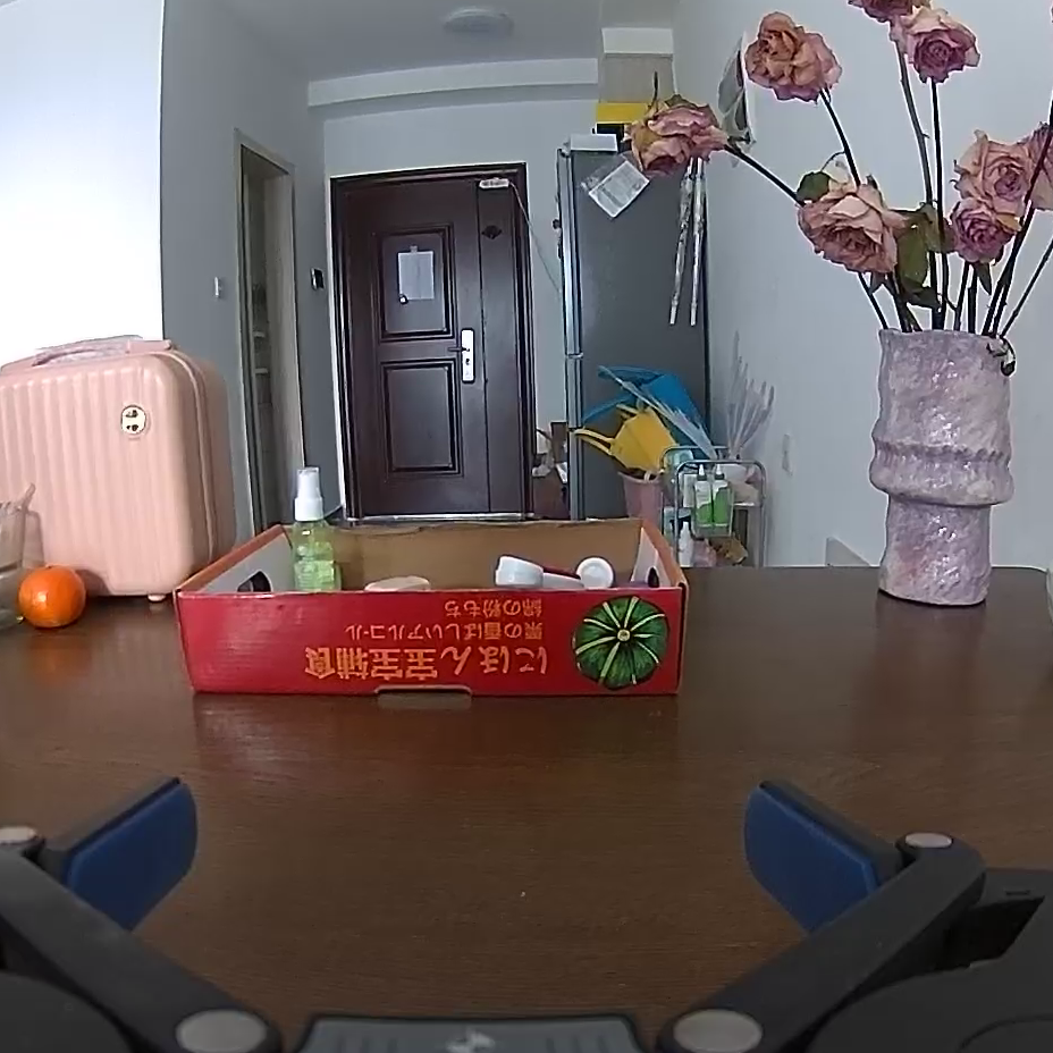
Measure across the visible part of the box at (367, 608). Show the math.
Real span ≈ 32.7 cm
Endpoints: (176, 608), (684, 608)
Span in pixels = 684 − 176 = 508 px
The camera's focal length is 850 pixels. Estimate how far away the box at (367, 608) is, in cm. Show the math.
Depth = focal length × real span ÷ span in pixels = 850 × 32.7 ÷ 508 = 54.7 cm
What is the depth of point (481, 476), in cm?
511.4
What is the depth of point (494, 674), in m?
0.531
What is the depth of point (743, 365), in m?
2.495
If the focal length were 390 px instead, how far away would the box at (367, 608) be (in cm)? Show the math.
Depth = focal length × real span ÷ span in pixels = 390 × 32.7 ÷ 508 = 25.1 cm
